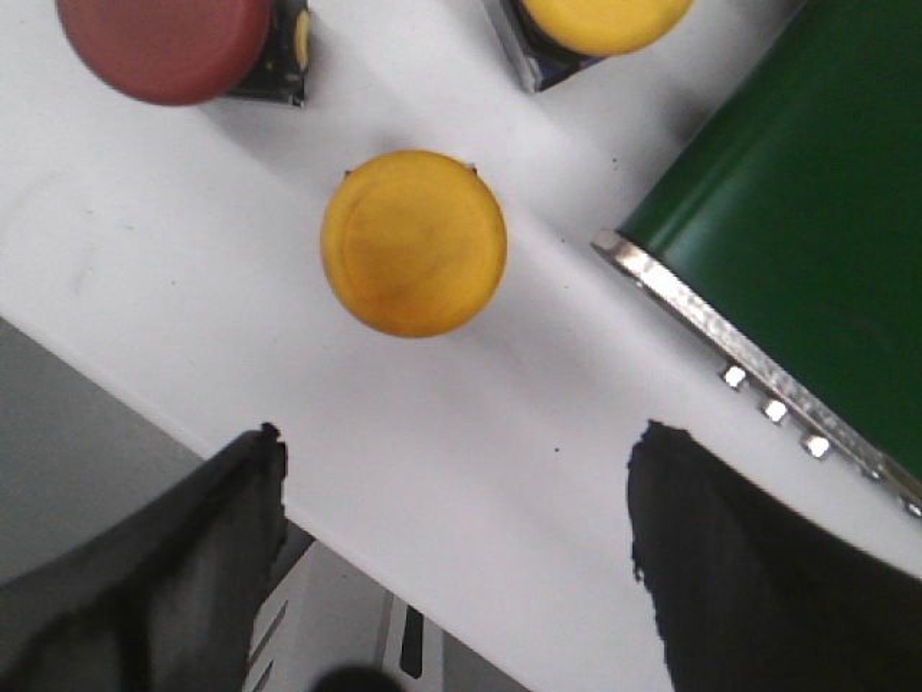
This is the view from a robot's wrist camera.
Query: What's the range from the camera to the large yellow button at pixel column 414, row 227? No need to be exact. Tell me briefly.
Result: Roughly 6 inches.
